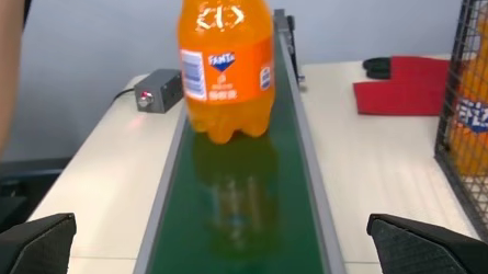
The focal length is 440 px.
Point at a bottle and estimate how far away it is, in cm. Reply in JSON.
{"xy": [224, 30], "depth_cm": 27.3}
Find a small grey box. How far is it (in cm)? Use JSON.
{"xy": [158, 91], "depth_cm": 53.4}
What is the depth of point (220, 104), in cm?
29.3
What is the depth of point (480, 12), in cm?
28.6
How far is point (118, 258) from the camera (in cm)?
33.8
